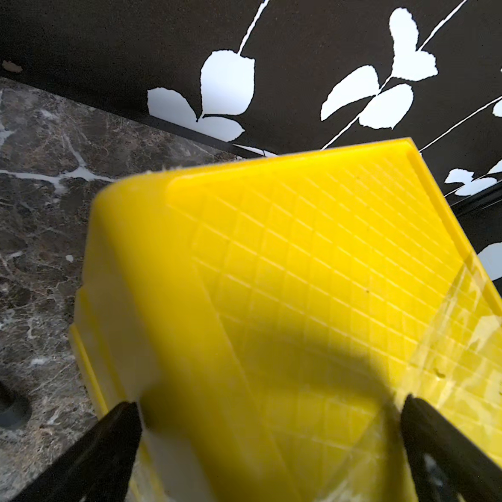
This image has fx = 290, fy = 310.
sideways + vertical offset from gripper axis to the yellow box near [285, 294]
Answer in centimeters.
Move the gripper 0.6 centimeters to the right and 3.5 centimeters up.

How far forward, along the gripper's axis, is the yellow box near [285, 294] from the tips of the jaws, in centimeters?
Looks like 1.3 centimeters.

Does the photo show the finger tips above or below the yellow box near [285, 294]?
The finger tips appear below the yellow box near [285, 294] in the photo.

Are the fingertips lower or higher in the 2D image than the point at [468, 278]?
The fingertips are lower in the 2D image.

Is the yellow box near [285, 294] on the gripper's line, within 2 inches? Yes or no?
yes

